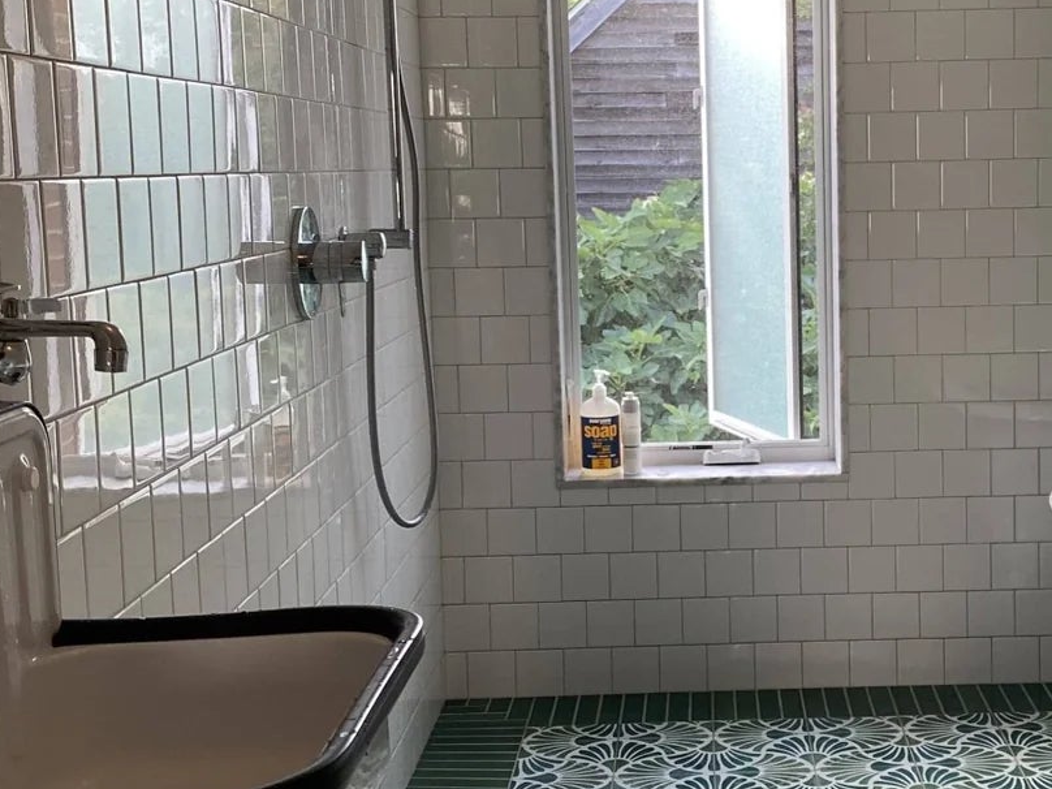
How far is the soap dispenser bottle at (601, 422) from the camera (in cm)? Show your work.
Edge pixels: (598, 370), (602, 475)
Actual size ~ 27.9 cm
Size in pixels = sqrt((602 - 598)**2 + (475 - 370)**2) = 105 px
Focal length ~ 1700 px
Distance = focal length * actual size / size in pixels = 1700 * 27.9 / 105 = 451.7 cm
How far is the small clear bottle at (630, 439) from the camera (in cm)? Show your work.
Edge pixels: (630, 391), (633, 477)
Actual size ~ 23.1 cm
Size in pixels = sqrt((633 - 630)**2 + (477 - 391)**2) = 86 px
Distance = focal length * actual size / size in pixels = 1700 * 23.1 / 86 = 456.6 cm
